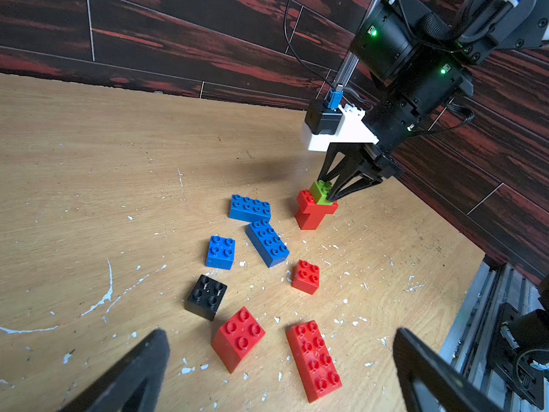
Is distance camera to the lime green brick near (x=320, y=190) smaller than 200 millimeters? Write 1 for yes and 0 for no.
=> 0
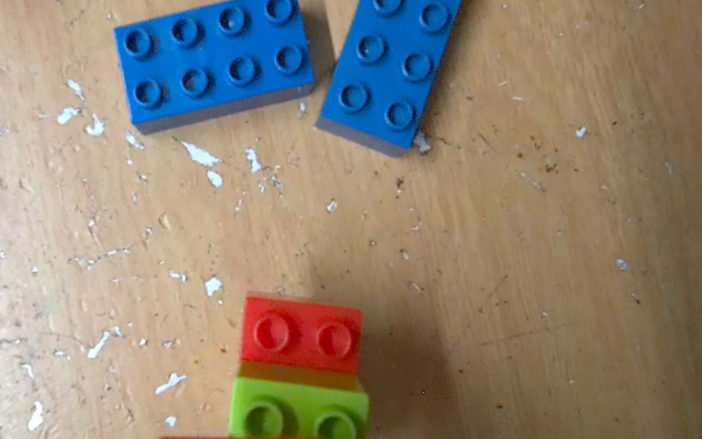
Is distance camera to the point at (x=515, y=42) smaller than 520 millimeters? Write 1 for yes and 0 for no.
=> 1
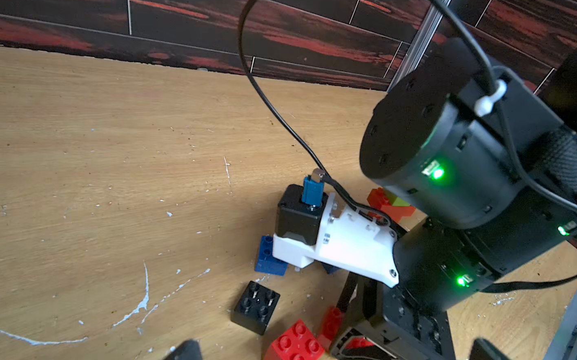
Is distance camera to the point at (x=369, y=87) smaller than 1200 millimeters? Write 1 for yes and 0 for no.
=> 1
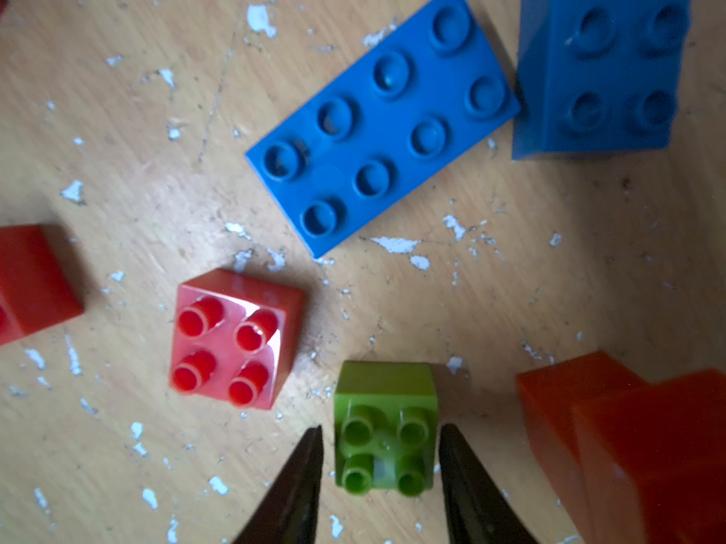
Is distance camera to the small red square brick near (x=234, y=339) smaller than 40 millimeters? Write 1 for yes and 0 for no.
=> 0
